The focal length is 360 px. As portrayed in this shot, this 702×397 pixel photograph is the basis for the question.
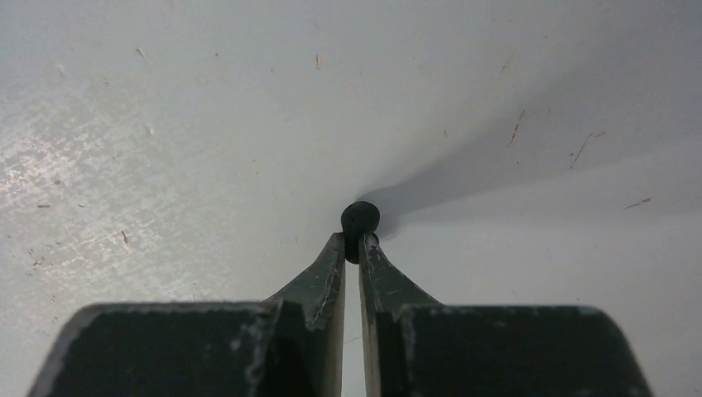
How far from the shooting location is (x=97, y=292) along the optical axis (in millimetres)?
192

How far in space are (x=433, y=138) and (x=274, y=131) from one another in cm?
6.3

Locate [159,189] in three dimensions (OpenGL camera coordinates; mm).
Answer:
(-86, 5, -157)

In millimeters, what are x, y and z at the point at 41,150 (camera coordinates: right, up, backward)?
(-133, 21, -150)

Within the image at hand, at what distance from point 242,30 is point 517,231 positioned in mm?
141

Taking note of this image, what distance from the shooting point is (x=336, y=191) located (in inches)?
6.08

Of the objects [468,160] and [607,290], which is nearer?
[468,160]

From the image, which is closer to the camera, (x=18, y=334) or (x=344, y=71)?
(x=344, y=71)

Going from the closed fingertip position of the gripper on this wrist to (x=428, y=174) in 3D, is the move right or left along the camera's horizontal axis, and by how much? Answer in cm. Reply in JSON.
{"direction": "right", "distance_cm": 3.1}

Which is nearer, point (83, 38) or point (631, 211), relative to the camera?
point (83, 38)

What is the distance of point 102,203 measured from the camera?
0.532 ft

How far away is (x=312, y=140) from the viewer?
0.469 feet

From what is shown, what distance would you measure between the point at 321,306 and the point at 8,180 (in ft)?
0.567

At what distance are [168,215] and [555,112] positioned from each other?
0.557ft

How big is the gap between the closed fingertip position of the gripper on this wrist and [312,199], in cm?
2.6

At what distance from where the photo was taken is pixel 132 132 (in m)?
0.144

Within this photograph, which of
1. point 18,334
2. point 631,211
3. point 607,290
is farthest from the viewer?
point 18,334

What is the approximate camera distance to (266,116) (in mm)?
139

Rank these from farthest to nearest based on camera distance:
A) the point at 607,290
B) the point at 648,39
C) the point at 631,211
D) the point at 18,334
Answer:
the point at 18,334 → the point at 607,290 → the point at 631,211 → the point at 648,39

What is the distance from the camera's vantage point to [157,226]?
167mm

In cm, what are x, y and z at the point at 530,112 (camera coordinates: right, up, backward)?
(6.7, 3.3, -13.4)

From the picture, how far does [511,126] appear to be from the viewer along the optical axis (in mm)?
137

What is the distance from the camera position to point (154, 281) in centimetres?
18.6

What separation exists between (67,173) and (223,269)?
8.0 centimetres

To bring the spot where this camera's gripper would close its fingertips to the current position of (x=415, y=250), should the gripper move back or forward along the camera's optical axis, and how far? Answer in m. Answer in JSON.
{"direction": "forward", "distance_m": 0.019}

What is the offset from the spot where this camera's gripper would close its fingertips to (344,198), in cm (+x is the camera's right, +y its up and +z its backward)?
(-0.3, 1.8, -0.6)

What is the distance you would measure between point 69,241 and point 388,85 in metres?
0.172
